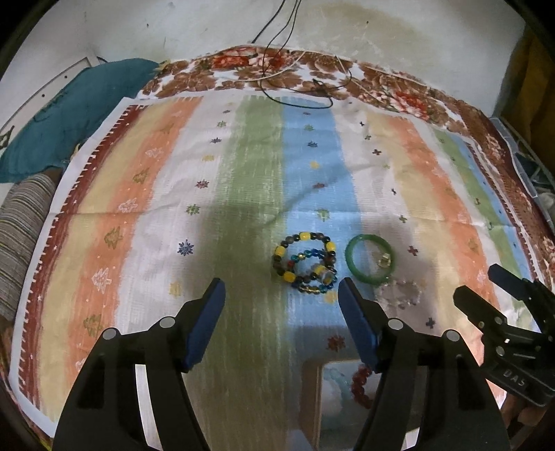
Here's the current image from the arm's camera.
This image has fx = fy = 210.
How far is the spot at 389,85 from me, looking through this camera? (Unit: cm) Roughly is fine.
59 cm
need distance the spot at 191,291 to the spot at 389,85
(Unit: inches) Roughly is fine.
34 in
